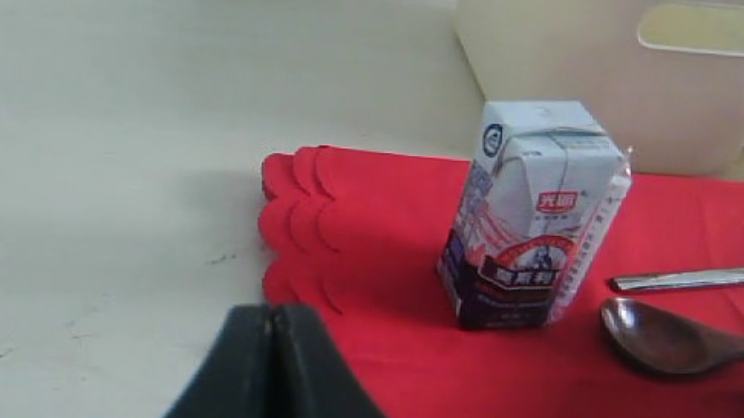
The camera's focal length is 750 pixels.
Input: Facing the lens head-on, would the milk carton seen at [547, 184] be off to your left or right?
Output: left
Input: To remove the milk carton seen at [547, 184] from the shot by discarding one half, right or left, which half goes?
Output: right
